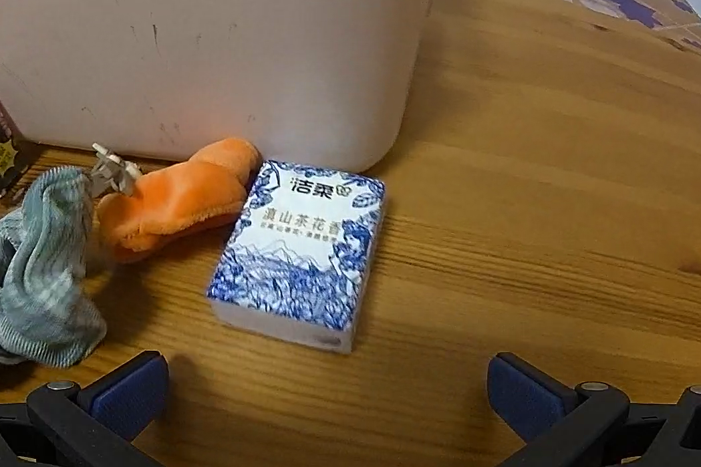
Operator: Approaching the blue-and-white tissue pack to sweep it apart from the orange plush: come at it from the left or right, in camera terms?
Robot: left
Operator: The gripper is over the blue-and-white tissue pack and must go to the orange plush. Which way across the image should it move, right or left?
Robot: left
